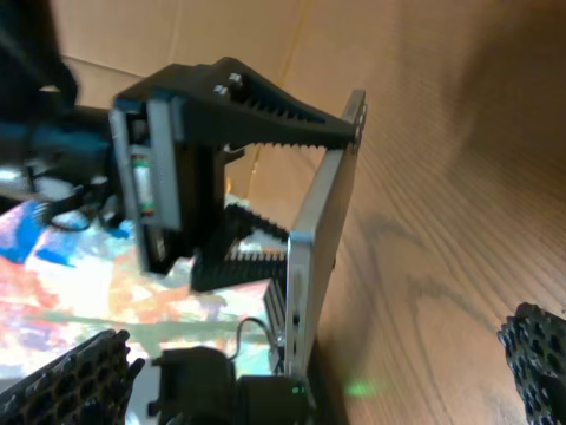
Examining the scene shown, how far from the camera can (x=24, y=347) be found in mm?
1008

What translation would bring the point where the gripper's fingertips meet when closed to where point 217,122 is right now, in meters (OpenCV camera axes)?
(-0.031, -0.071, 0.061)

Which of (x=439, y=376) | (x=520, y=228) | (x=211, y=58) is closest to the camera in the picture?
(x=520, y=228)

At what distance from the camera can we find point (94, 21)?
66.4cm

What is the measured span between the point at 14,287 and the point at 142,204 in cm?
94.8

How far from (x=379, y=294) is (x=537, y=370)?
10.53 inches

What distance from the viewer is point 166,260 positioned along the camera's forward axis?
20.7 cm

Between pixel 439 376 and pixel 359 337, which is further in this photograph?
pixel 359 337

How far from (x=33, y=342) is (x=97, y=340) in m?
1.139

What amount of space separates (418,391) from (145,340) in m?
0.986

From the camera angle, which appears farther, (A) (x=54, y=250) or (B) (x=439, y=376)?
(A) (x=54, y=250)

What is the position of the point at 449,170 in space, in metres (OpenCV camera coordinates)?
(0.127, -0.032, 0.284)

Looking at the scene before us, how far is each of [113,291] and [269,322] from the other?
1.982 feet

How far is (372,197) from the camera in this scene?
1.247 feet

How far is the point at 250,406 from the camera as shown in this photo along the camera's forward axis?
0.377 m

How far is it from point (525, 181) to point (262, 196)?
1.848 feet

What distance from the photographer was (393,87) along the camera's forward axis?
37.8 centimetres

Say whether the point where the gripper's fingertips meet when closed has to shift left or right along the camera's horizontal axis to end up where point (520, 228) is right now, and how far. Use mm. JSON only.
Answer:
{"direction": "right", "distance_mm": 137}

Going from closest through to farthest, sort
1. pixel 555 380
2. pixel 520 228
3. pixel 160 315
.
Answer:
pixel 555 380 < pixel 520 228 < pixel 160 315

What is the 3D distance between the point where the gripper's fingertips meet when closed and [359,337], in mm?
289

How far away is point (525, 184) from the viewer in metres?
0.221

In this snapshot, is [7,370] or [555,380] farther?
[7,370]

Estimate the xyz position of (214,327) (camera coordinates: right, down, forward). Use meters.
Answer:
(-0.201, 0.337, 1.135)

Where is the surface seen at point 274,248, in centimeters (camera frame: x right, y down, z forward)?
(-0.5, 2.2, 23.2)

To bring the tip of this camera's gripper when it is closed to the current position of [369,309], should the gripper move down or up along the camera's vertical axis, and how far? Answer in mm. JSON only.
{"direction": "down", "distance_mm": 56}

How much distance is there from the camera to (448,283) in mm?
266

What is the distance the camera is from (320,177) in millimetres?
153
